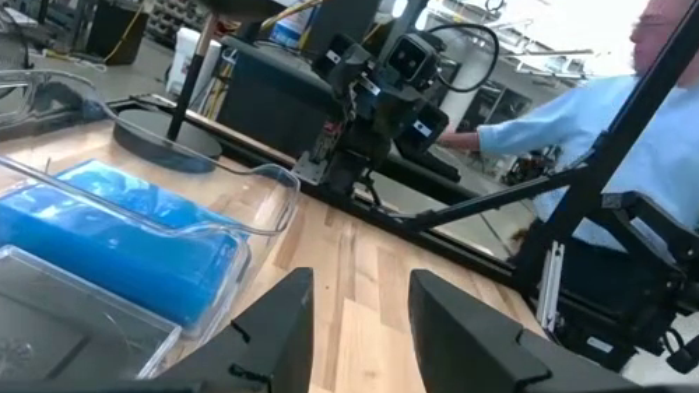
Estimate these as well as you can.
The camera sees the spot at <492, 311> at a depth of 3.3 inches.
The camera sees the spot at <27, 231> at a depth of 11.1 inches.
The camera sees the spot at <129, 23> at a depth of 137.6 inches.
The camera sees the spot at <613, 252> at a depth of 31.1 inches.
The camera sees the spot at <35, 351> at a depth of 8.7 inches.
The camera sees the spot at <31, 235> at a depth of 11.1 inches.
